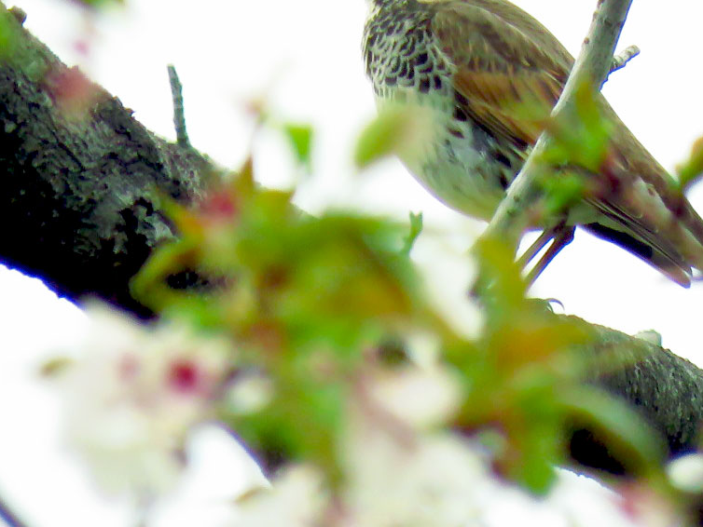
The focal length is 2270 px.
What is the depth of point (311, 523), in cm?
60.2
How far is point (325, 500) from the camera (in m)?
0.605
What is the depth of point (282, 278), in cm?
60.7
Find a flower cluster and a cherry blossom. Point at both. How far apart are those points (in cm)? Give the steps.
Flower cluster: at (360, 514), depth ≈ 59.9 cm
Cherry blossom: at (139, 399), depth ≈ 59.7 cm
Difference in the image plane ≈ 6.6 cm
Depth difference = 59.9 - 59.7 = 0.2 cm
Total distance = √(difference in the image plane² + depth difference²) = √(6.6² + 0.2²) = 6.6 cm
